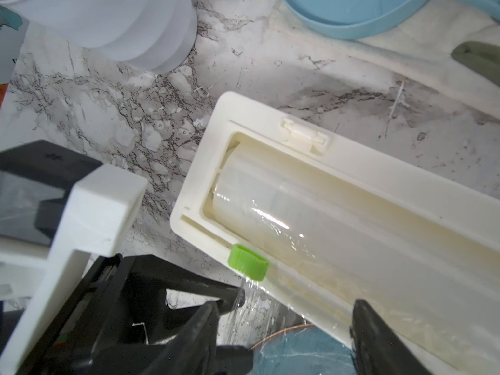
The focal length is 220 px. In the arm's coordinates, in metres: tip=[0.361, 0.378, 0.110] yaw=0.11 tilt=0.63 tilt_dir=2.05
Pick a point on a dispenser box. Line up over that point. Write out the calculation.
Dispenser box: at (388, 186)
Where the gripper would land: (308, 267)
Offset right in the image ~ 0.050 m
Offset up in the image ~ 0.055 m
Image right, in the arm's axes = (cos(yaw), sin(yaw)) = (cos(0.11), sin(0.11)) = (0.994, 0.110)
Image up, in the arm's axes = (-sin(yaw), cos(yaw)) = (-0.110, 0.994)
Move = offset right * image right + offset up * image up = 0.050 * (0.994, 0.110) + 0.055 * (-0.110, 0.994) = (0.044, 0.060) m
Goal = tip + move = (0.361, 0.378) + (0.044, 0.060) = (0.405, 0.438) m
Length of the move = sqrt(0.044**2 + 0.060**2) = 0.074 m
Lined up before moving (within 0.02 m)? 0.074 >= 0.02, so no
